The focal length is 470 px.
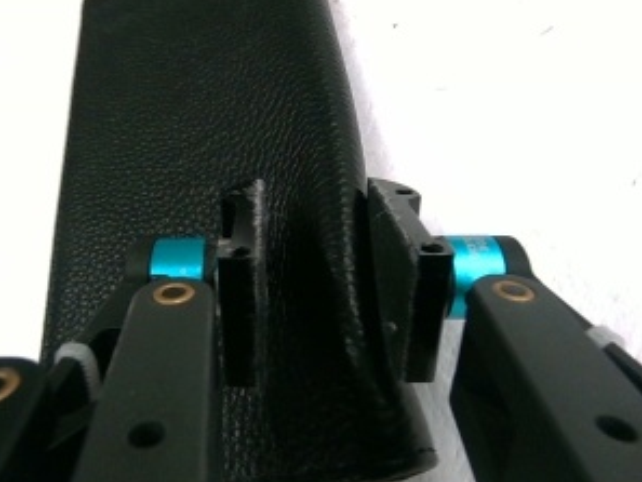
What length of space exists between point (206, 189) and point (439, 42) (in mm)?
85

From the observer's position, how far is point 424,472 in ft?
0.29

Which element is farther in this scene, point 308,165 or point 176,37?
point 176,37

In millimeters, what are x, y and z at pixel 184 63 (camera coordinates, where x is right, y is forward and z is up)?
(-47, 158, 61)

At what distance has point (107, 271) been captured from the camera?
0.12m

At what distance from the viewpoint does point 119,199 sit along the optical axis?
135 millimetres

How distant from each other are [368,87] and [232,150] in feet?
0.16

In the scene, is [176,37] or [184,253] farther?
[176,37]

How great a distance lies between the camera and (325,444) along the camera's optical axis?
90 millimetres

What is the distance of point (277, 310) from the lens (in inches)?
4.03

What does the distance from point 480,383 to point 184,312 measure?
4.6 centimetres

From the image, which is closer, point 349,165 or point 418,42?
point 349,165

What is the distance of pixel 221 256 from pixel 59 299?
0.230 ft

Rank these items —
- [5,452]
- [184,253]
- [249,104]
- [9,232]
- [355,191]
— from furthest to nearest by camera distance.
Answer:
[9,232] > [249,104] > [355,191] > [184,253] > [5,452]

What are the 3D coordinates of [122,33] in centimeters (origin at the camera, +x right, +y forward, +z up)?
(-7.5, 17.1, 7.9)

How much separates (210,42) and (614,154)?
0.12 metres

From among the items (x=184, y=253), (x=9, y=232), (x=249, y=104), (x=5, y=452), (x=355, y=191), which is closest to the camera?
(x=5, y=452)

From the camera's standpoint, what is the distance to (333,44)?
0.15 m

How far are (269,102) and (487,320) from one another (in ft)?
0.30

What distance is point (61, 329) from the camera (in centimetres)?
11.9

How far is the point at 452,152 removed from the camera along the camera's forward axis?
13.0 centimetres

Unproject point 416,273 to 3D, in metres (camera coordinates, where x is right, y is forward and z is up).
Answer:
(0.016, 0.082, -0.006)

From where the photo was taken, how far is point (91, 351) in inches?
2.75
